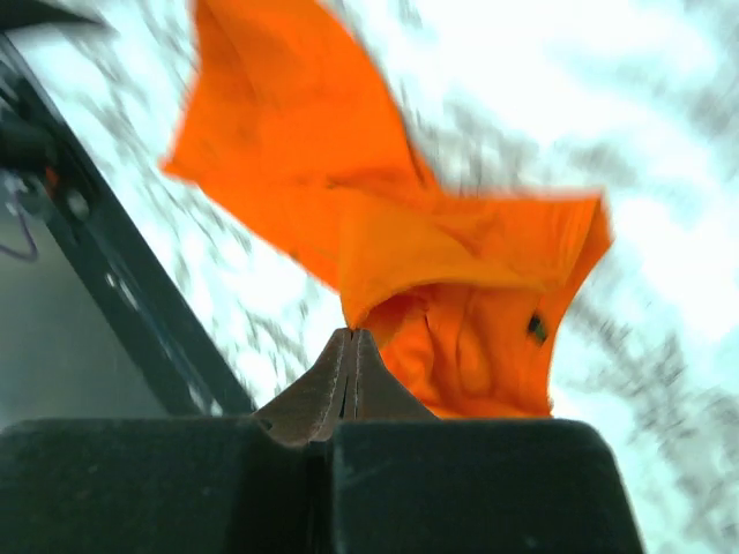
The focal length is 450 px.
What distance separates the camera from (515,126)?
1.095 feet

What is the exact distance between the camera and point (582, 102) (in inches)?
12.32

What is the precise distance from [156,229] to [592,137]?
1.455ft

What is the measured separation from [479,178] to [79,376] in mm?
587

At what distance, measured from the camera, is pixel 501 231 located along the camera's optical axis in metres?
0.33

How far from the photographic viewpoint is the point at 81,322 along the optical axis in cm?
58.9

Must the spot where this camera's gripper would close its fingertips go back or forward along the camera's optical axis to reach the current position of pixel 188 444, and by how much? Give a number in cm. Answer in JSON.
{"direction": "back", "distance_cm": 11.6}

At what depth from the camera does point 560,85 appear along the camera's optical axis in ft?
1.04

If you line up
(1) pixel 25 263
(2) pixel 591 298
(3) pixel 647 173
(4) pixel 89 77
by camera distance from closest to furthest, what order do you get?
(3) pixel 647 173
(2) pixel 591 298
(4) pixel 89 77
(1) pixel 25 263

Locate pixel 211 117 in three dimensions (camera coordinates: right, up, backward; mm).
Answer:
(-159, 160, -445)

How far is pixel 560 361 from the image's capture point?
0.35 metres

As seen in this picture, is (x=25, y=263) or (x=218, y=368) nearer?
(x=218, y=368)

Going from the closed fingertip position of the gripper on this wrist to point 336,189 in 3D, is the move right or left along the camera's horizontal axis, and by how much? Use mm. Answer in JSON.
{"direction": "left", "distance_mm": 25}

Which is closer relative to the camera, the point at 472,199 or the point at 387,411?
the point at 387,411

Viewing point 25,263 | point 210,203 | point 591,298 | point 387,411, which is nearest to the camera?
point 387,411

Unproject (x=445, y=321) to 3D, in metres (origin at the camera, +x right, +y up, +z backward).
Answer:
(0.056, -0.032, -0.349)

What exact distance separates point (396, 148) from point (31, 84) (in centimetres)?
50.4

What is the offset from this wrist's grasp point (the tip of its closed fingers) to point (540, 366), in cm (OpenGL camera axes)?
(12.6, -4.3, -17.4)

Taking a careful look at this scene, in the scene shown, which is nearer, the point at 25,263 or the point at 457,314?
the point at 457,314

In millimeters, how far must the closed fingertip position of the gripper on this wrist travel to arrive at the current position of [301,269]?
292

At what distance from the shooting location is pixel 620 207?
1.029ft

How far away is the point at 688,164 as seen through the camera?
293mm

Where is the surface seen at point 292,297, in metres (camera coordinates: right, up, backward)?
(-0.078, -0.017, -0.443)

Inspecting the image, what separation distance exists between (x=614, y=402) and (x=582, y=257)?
0.369 ft

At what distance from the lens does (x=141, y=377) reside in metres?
0.56

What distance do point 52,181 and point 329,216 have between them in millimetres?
407

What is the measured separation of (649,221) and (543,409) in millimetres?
150
